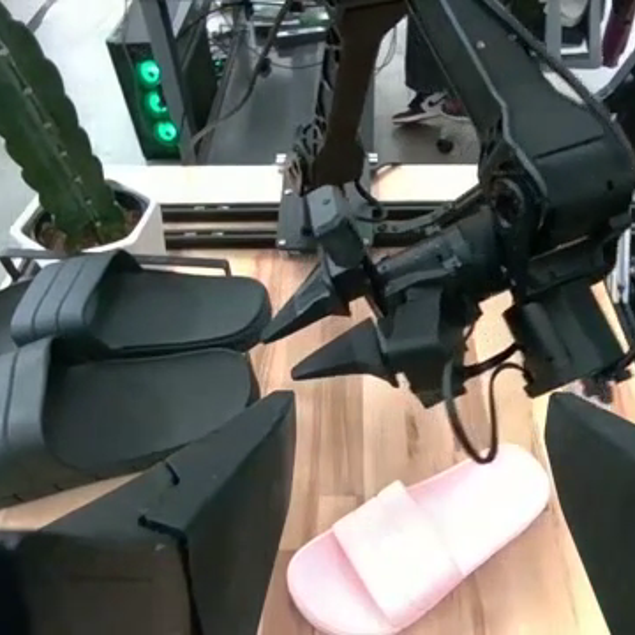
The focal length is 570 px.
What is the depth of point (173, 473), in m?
0.071
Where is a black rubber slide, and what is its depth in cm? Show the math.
Location: (57, 417)
Edges: (45, 339), (84, 482)
Span in pixels = √((84 - 45)² + (482 - 339)²) = 148 px
Actual span ≈ 11.0 cm
Distance = focal length · actual span / span in pixels = 570 · 11.0 / 148 = 42.4 cm
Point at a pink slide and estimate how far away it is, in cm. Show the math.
Location: (374, 572)
Edges: (385, 489), (454, 586)
Span in pixels = √((454 - 385)² + (586 - 489)²) = 119 px
Actual span ≈ 9.4 cm
Distance = focal length · actual span / span in pixels = 570 · 9.4 / 119 = 45.0 cm
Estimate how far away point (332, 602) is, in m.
0.470
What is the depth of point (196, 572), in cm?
6.0
